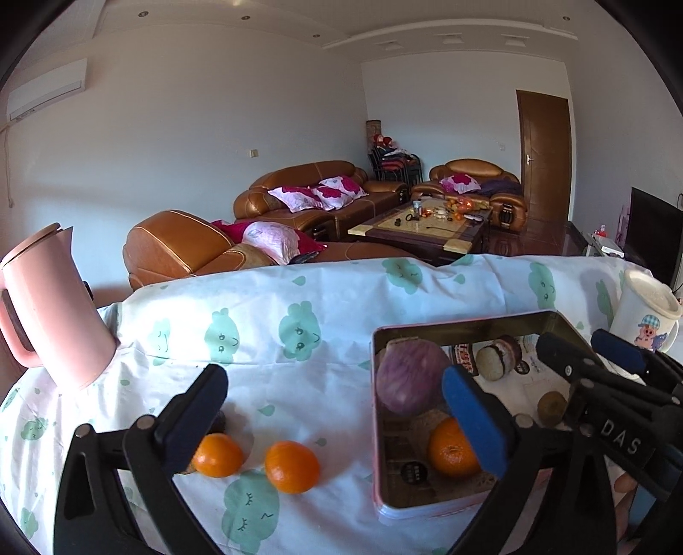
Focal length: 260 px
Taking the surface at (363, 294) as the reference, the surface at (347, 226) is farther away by 211 cm.
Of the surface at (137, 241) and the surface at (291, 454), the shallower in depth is the surface at (291, 454).
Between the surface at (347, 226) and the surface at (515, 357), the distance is 229 cm.
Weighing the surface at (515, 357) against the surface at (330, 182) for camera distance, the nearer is the surface at (515, 357).
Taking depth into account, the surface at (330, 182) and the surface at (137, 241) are 221 cm apart.
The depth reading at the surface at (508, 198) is 248 cm.
